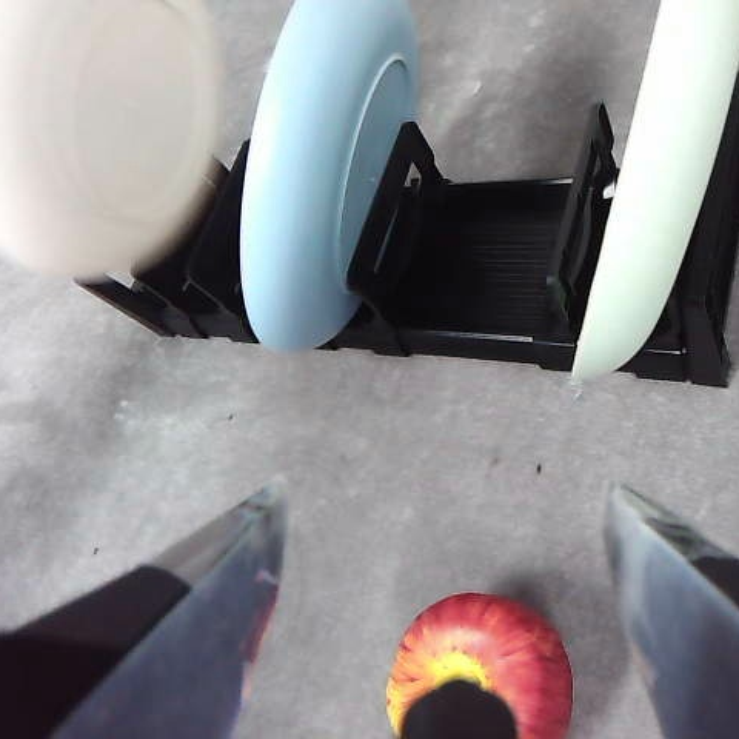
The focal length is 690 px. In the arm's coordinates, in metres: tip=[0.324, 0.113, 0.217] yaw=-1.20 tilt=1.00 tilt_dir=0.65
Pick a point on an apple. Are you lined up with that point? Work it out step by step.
Apple: at (478, 667)
Going straight down, the gripper lands at: (630, 673)
Offset right in the image ≈ -0.046 m
Offset up in the image ≈ -0.005 m
Image right, in the arm's axes = (cos(yaw), sin(yaw)) = (cos(-1.20), sin(-1.20)) = (0.362, -0.932)
Image up, in the arm's axes = (-sin(yaw), cos(yaw)) = (0.932, 0.362)
Move = offset right · image right + offset up · image up = -0.046 · (0.362, -0.932) + (-0.005) · (0.932, 0.362) = (-0.021, 0.041) m
Goal = tip + move = (0.324, 0.113) + (-0.021, 0.041) = (0.303, 0.154) m
Length of the move = √((-0.021)² + 0.041²) = 0.046 m
Lined up (within 0.02 m)? 0.046 ≥ 0.02, so no
